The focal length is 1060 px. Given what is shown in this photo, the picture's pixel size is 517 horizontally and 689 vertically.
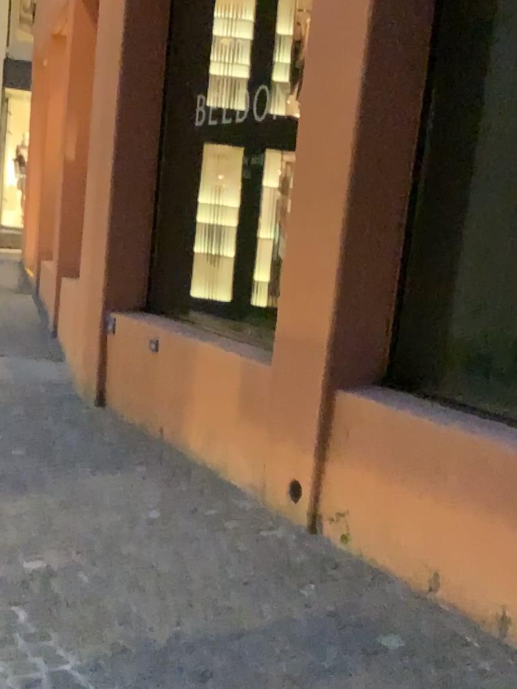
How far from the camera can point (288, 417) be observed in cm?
481

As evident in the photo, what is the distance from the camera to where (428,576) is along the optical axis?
3.92 m

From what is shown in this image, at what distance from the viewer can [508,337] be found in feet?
13.3

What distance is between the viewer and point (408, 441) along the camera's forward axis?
408 cm

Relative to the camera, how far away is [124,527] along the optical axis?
4506 mm

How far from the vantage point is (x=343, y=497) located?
447 cm

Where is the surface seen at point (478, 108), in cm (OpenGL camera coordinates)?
(87, 93, -427)

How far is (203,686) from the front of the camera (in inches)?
119

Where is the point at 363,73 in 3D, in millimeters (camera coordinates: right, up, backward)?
(436, 1122, -4499)

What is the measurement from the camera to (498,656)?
130 inches

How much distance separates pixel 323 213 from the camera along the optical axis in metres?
4.55

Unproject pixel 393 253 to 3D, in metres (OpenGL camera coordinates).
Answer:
(0.58, 0.39, -4.63)
